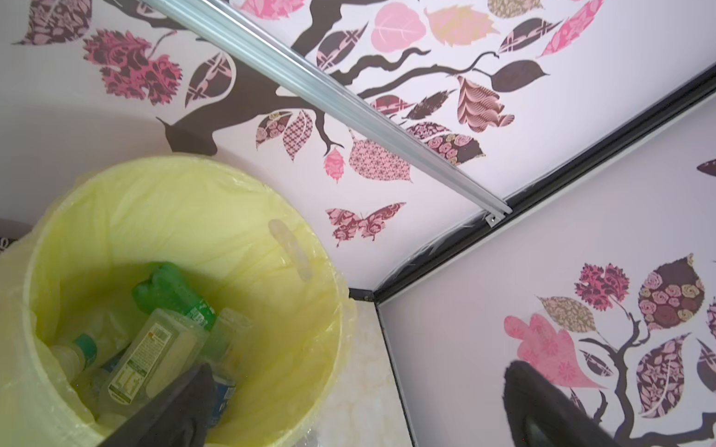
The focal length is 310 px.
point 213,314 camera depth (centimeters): 43.8
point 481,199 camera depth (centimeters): 63.1
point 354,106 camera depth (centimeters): 38.2
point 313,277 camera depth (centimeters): 39.0
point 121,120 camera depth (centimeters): 36.2
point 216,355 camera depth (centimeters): 39.8
